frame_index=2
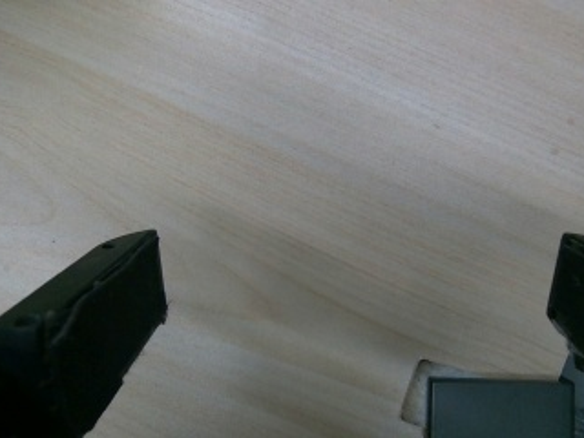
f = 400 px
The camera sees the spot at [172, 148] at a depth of 129 millimeters.
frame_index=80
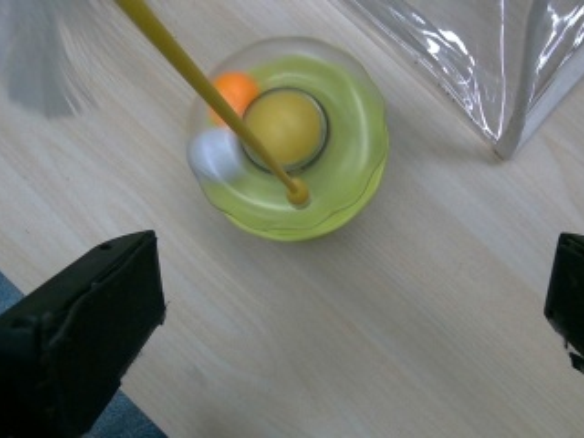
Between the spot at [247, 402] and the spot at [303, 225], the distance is 108 millimeters.
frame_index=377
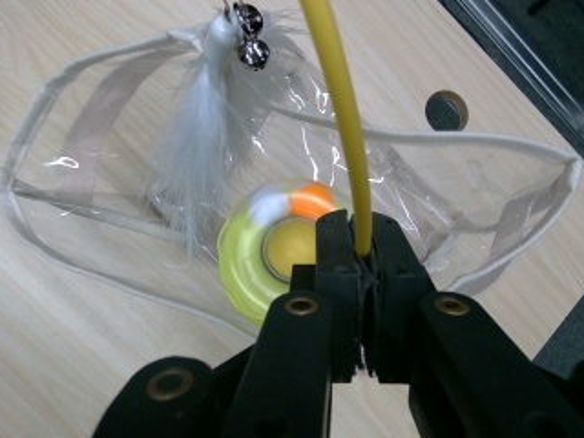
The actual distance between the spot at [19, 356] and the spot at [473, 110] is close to 498 millimeters.
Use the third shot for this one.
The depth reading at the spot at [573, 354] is 1091 millimeters.
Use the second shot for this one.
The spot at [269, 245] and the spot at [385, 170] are 75 millimeters apart.
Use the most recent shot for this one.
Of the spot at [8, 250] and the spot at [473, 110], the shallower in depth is the spot at [8, 250].
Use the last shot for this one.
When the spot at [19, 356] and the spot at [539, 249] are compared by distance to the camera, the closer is the spot at [19, 356].
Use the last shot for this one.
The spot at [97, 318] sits 365 millimeters from the camera.
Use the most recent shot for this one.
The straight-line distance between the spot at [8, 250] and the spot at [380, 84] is 382 millimeters.
